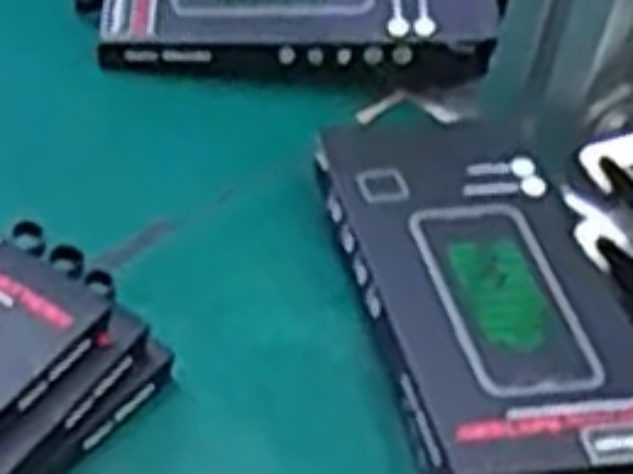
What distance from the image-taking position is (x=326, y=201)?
552 millimetres

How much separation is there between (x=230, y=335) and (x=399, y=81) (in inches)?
5.77

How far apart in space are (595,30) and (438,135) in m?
0.06

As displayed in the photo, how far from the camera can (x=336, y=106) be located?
61.3 cm

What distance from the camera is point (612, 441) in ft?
1.59

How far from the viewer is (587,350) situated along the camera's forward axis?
20.19 inches

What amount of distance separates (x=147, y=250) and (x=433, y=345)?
0.11 metres

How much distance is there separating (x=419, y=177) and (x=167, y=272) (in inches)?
3.60

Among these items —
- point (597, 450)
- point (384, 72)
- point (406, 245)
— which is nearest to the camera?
point (597, 450)

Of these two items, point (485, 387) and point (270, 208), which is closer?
point (485, 387)

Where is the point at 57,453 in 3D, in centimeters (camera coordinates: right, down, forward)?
(-7.5, 6.3, 46.2)

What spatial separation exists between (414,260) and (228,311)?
0.204 feet

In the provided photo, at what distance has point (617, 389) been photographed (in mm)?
495

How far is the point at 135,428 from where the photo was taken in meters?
0.50

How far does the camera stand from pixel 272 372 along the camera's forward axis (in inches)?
20.11

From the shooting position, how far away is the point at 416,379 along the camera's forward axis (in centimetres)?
49.7

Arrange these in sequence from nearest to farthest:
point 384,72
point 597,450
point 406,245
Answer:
1. point 597,450
2. point 406,245
3. point 384,72

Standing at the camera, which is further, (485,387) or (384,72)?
(384,72)

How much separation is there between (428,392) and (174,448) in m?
0.08

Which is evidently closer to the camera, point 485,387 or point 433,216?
point 485,387

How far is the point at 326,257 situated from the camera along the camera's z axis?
54.7 centimetres

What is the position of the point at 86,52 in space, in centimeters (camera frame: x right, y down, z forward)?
(-9.0, -7.2, 62.0)

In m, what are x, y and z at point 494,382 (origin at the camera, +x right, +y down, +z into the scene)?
(0.053, 0.043, 0.494)
